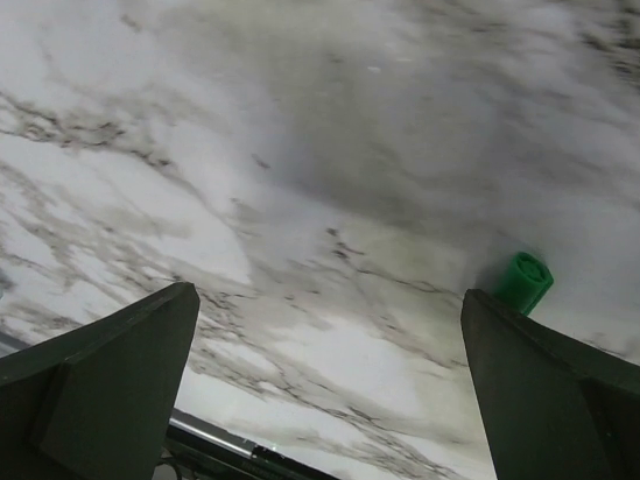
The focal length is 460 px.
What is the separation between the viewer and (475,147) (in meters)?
0.119

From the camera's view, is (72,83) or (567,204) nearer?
(567,204)

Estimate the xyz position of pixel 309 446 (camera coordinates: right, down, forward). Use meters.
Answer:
(-0.006, 0.131, 0.289)

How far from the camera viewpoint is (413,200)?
0.449 ft

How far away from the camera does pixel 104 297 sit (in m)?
0.256

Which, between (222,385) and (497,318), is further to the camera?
(222,385)

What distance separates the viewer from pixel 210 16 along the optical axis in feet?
0.404

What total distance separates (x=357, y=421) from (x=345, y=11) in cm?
20.3

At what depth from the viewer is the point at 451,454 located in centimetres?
23.0

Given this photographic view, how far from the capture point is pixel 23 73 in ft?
0.540

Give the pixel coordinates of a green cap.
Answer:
(524, 281)

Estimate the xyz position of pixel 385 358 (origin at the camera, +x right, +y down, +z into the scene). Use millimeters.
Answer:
(28, 51, 196)

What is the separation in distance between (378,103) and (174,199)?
0.094m

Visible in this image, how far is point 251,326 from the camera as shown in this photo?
0.720 feet

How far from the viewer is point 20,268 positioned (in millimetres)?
271

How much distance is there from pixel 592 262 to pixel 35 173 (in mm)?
218

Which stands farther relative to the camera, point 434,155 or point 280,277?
point 280,277

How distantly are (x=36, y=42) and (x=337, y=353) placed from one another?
163mm
